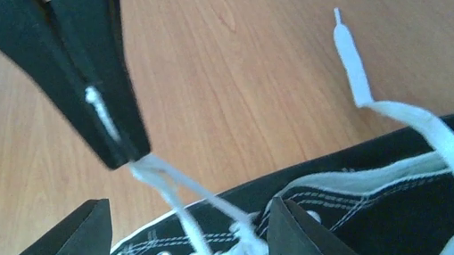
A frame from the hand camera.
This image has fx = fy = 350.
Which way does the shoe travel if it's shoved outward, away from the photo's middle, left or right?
Right.
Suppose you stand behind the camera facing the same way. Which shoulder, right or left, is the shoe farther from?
Left.
